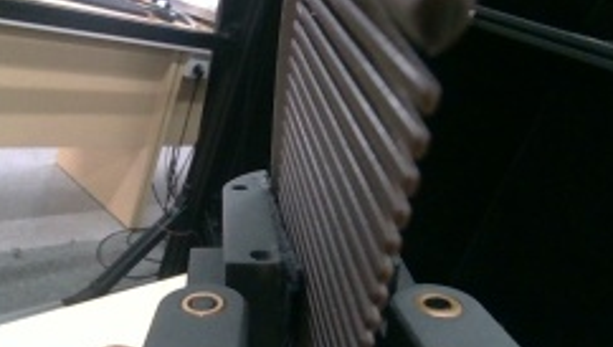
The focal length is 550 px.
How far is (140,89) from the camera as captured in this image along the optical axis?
1.747 metres

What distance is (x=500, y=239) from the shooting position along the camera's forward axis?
1.205m

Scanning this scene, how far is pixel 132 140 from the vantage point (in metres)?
1.815

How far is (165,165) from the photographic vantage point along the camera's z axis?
195.7cm

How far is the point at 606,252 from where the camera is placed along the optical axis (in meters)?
1.104

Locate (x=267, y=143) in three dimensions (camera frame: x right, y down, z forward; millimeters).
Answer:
(-112, -81, 1505)

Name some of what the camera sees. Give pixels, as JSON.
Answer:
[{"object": "dark comb", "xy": [353, 163]}]

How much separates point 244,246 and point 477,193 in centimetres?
118.8

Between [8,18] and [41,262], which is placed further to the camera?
[41,262]

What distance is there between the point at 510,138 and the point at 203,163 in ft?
2.549

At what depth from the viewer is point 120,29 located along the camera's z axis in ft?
3.879

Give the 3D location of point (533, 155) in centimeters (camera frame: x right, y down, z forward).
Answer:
(43.9, -3.2, 115.6)

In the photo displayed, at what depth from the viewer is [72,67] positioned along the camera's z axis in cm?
152.7

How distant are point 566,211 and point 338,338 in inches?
46.02

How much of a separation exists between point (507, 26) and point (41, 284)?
4.362ft

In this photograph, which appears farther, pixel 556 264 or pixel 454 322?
pixel 556 264

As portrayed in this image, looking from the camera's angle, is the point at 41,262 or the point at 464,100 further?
the point at 41,262

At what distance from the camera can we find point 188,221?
157.4 centimetres
